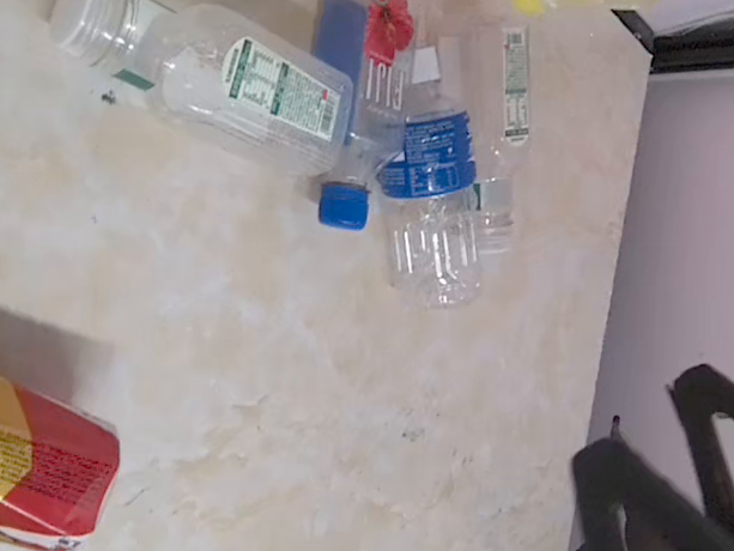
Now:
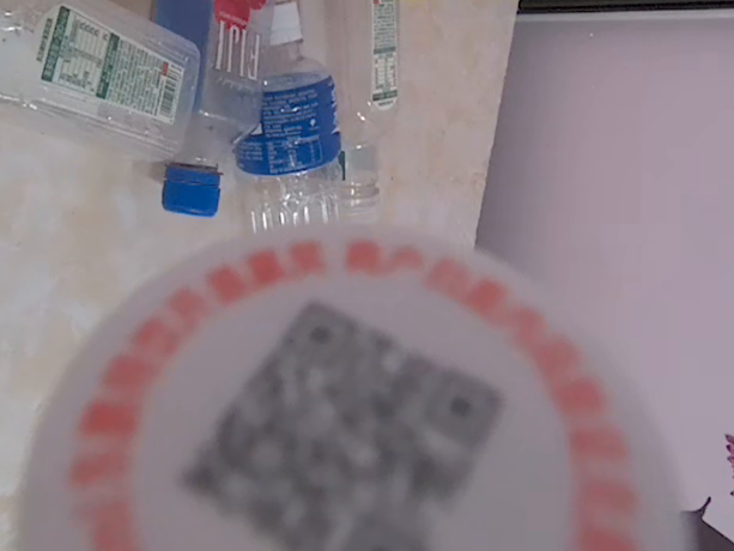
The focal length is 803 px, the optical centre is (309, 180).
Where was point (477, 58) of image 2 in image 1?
[609, 111]
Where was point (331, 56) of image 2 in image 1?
[466, 96]
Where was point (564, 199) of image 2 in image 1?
[705, 251]
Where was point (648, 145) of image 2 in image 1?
out of view
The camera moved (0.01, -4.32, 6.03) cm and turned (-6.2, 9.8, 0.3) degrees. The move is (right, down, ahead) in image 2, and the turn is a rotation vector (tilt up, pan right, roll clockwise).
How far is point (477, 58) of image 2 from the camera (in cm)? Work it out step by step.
Same point in image 1: (609, 111)
Lens distortion: small, but non-square pixels can throw off triangulation
Estimated depth ~ 75.1 cm
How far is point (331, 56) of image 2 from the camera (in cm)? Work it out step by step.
Same point in image 1: (466, 96)
Lens distortion: small, but non-square pixels can throw off triangulation
Estimated depth ~ 51.5 cm
